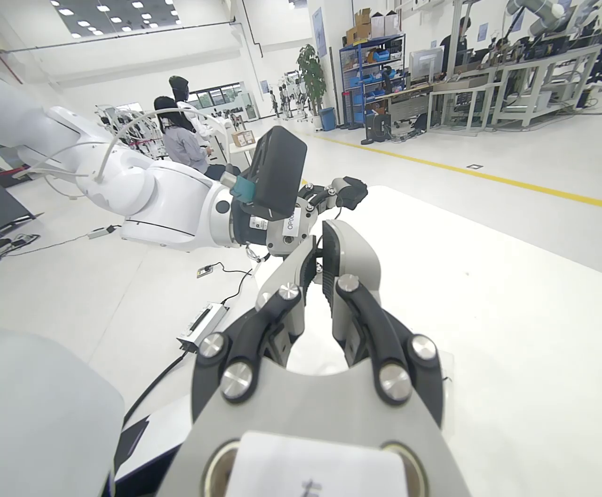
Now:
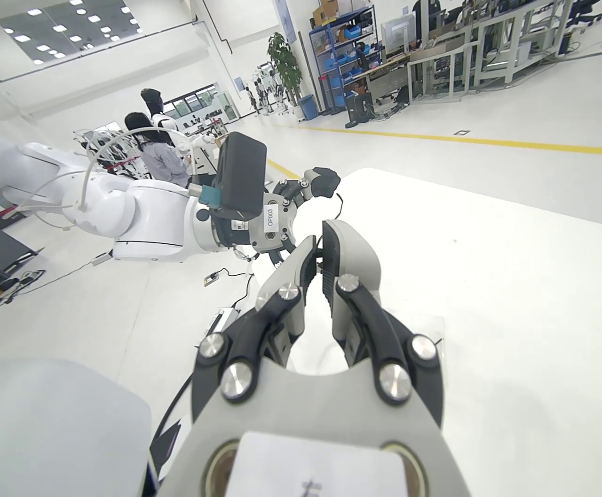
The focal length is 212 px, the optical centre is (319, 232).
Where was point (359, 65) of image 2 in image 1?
[383, 87]
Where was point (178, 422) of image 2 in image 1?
[145, 419]
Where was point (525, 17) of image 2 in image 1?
[548, 68]
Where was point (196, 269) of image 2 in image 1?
[194, 259]
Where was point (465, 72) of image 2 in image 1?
[484, 110]
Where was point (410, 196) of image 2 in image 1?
[424, 219]
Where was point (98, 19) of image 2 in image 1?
[141, 5]
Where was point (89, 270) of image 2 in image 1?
[83, 242]
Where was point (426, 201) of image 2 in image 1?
[440, 228]
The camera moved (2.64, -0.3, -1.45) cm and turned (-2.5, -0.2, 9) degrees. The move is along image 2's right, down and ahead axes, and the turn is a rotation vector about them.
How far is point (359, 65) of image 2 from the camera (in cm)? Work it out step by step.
In image 1: (383, 87)
Lens distortion: small
Corrected for the turn = (383, 87) rotated by (2.5, 0.2, -9) degrees = (361, 64)
Parallax in x = 361 - 359 = 2 px, too small to triangulate
Depth ≈ 405.2 cm
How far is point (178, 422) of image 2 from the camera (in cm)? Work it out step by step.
In image 1: (145, 419)
Lens distortion: small
Corrected for the turn = (145, 419) rotated by (2.5, 0.2, -9) degrees = (182, 426)
Parallax in x = 182 - 178 = 4 px, too small to triangulate
Depth ≈ 66.4 cm
